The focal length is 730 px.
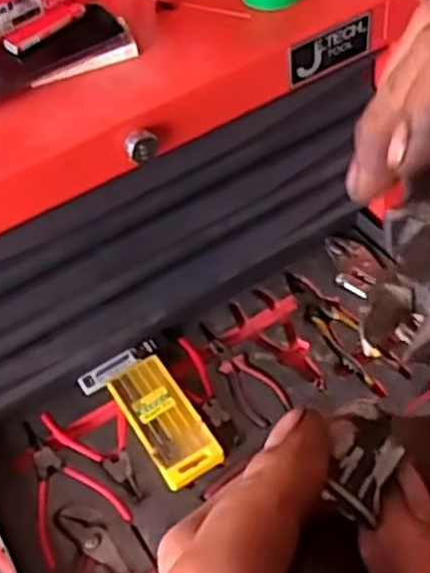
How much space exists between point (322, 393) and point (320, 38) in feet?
1.248

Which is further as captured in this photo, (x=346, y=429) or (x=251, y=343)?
(x=251, y=343)

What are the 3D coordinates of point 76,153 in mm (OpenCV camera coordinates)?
(-119, -114, 632)

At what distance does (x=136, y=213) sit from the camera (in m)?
0.731

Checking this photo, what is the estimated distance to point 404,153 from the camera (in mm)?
197

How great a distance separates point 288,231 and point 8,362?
0.356 metres

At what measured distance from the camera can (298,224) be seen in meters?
0.883

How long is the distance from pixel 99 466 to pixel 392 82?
0.666 meters

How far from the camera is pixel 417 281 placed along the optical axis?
6.87 inches

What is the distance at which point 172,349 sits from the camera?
2.907 feet

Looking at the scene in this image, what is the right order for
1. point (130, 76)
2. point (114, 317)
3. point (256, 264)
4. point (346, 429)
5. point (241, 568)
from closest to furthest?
point (241, 568)
point (346, 429)
point (130, 76)
point (114, 317)
point (256, 264)

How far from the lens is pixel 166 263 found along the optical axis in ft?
2.641

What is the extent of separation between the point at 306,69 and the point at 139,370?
0.389 m

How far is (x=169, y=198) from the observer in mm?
744

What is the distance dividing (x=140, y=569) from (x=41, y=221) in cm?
35.8

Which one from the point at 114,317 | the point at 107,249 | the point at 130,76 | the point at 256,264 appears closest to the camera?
the point at 130,76

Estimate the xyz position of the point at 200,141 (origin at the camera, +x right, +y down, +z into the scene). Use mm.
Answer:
(-14, -141, 710)

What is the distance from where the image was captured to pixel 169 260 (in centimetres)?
80.6

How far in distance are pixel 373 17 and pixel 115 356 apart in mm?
472

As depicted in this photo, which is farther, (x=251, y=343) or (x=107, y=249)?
(x=251, y=343)

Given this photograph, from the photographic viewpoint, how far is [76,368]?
2.798ft

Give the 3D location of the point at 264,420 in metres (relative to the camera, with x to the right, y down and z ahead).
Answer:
(0.056, 0.151, 0.825)

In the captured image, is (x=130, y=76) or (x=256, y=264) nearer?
(x=130, y=76)
